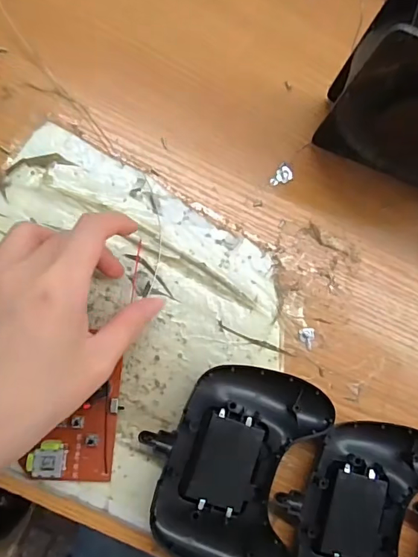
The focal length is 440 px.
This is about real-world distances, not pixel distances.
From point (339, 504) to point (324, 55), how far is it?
1.018 feet

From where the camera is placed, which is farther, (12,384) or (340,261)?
(340,261)

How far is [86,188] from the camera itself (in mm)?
296

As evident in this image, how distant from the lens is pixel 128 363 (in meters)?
0.28

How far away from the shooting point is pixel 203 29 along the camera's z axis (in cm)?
33.0

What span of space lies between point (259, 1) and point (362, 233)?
7.32 inches

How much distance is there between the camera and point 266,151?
1.047 feet

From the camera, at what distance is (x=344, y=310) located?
0.30 m

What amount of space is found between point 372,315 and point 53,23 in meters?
0.29

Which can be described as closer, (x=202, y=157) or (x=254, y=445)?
(x=254, y=445)

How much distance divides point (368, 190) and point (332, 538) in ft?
0.78

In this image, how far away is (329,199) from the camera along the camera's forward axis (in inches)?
12.43

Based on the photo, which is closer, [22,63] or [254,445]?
[254,445]

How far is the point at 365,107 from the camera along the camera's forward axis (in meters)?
0.28

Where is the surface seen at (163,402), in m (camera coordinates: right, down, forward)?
(-0.029, 0.079, 0.276)

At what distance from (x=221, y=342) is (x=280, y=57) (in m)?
0.21

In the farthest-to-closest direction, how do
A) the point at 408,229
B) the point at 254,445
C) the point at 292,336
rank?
the point at 408,229 → the point at 292,336 → the point at 254,445

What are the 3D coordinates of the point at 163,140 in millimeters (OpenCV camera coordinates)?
(-31, -92, 312)

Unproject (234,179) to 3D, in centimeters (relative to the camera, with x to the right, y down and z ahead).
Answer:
(1.8, -6.7, 31.3)

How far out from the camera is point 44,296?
202 mm

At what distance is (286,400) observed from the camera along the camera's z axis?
0.915 ft

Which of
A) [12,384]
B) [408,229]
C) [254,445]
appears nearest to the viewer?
[12,384]

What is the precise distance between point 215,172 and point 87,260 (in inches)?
5.10
